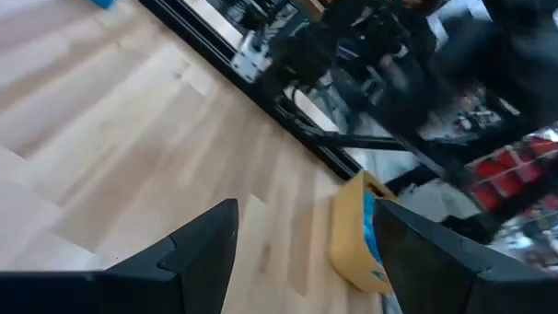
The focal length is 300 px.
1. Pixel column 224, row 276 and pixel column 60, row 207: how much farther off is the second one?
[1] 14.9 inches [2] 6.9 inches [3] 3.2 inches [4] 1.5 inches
2
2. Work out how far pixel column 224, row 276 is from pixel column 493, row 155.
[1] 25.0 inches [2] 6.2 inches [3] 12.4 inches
1
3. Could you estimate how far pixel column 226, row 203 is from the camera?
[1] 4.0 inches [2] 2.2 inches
1
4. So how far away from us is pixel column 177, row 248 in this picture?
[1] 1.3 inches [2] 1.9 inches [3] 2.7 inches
3
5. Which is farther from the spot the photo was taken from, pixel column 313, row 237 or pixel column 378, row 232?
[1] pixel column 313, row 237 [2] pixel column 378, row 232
1
